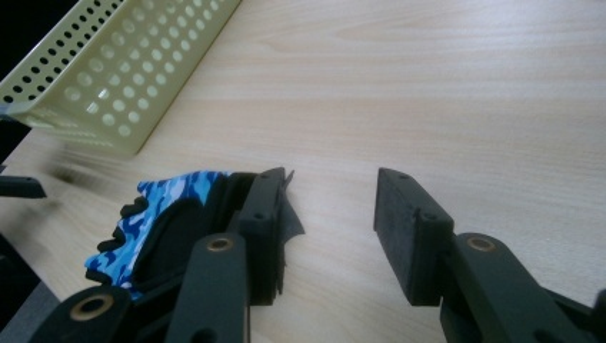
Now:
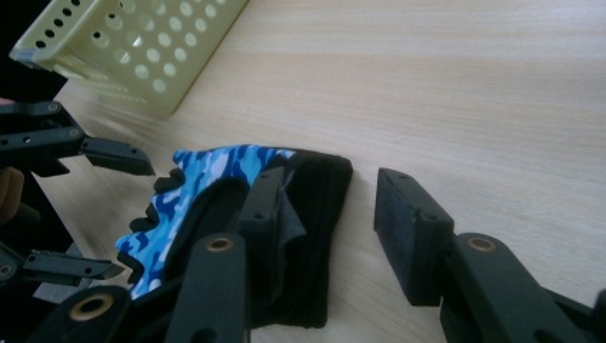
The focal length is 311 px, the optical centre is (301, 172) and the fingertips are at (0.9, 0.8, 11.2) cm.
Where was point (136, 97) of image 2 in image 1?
[103, 142]
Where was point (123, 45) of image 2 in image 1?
[92, 97]
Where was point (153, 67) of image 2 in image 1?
[119, 115]
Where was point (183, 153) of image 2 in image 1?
[146, 183]
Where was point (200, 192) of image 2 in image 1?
[161, 212]
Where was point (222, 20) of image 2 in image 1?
[179, 74]
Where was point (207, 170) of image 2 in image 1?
[167, 194]
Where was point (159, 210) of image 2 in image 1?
[125, 231]
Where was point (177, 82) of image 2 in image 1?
[141, 127]
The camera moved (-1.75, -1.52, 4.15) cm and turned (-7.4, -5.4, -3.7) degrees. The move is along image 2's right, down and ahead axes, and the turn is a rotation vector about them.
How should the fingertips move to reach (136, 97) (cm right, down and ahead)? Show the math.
Match in image 1: (103, 142)
Lens distortion: small
Without the rotation = (103, 142) rotated by (7.4, 5.4, 3.7) degrees = (142, 92)
Shift in x = 142 - 136 = 6 px, too small to triangulate
Estimated depth ≈ 24.2 cm
Right of the camera = (x - centre x) × depth / focal length = (136 - 301) × 24.2 / 311 = -12.8 cm
Down from the camera = (y - centre y) × depth / focal length = (97 - 172) × 24.2 / 311 = -5.8 cm
Offset = (right, down, depth) - fingertips = (-12.8, -5.8, 24.2) - (0.9, 0.8, 11.2) = (-13.7, -6.6, 13.0) cm
Between the fingers? no
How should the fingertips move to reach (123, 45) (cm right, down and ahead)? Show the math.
Match in image 1: (92, 97)
Lens distortion: small
Without the rotation = (92, 97) rotated by (7.4, 5.4, 3.7) degrees = (131, 46)
Shift in x = 131 - 123 = 8 px, too small to triangulate
Estimated depth ≈ 21.1 cm
Right of the camera = (x - centre x) × depth / focal length = (123 - 301) × 21.1 / 311 = -12.1 cm
Down from the camera = (y - centre y) × depth / focal length = (45 - 172) × 21.1 / 311 = -8.6 cm
Offset = (right, down, depth) - fingertips = (-12.1, -8.6, 21.1) - (0.9, 0.8, 11.2) = (-13.0, -9.4, 9.9) cm
Between the fingers? no
